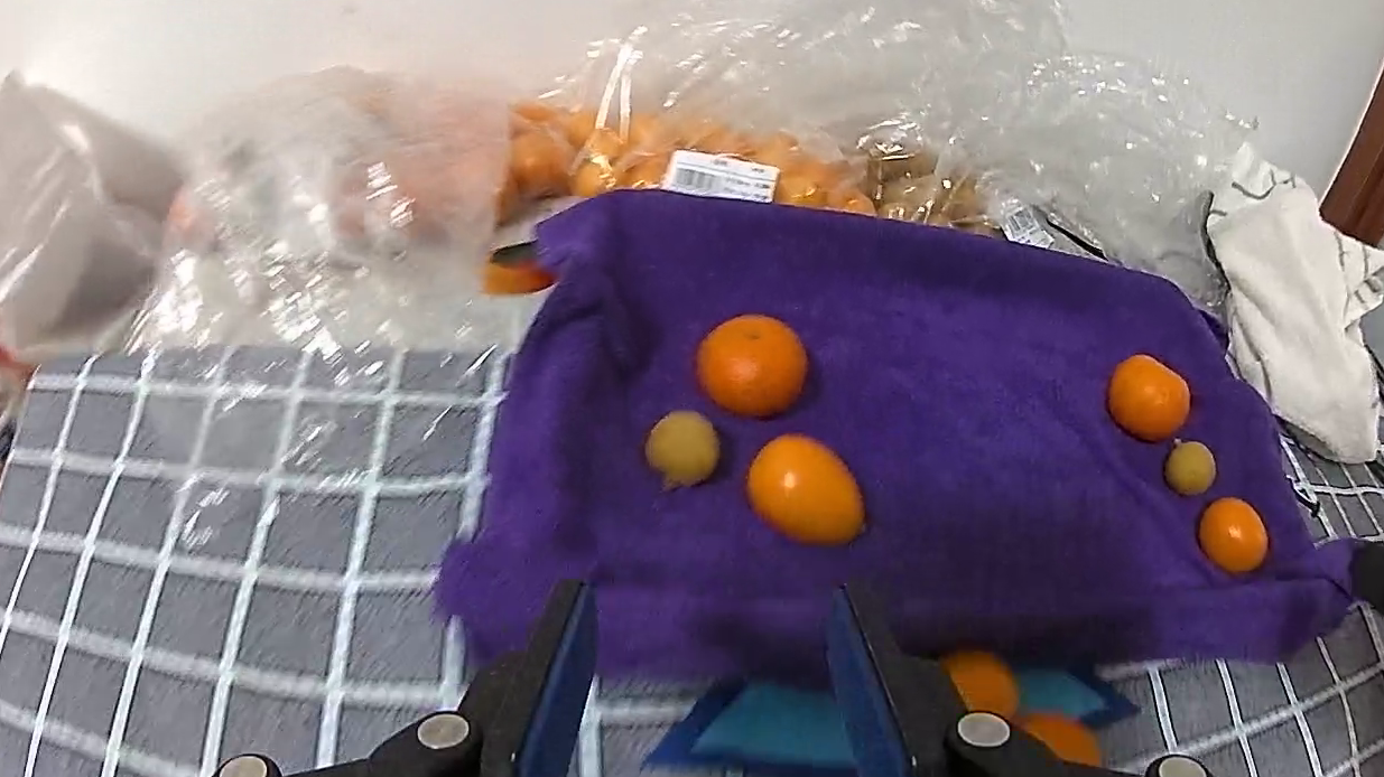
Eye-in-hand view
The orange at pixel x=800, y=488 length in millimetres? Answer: about 44 mm
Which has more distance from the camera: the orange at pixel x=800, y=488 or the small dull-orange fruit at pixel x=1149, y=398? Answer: the small dull-orange fruit
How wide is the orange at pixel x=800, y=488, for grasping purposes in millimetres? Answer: about 31 mm
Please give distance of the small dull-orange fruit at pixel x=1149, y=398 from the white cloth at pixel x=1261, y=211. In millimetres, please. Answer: about 241 mm
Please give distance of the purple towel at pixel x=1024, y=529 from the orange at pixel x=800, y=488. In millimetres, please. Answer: about 102 mm
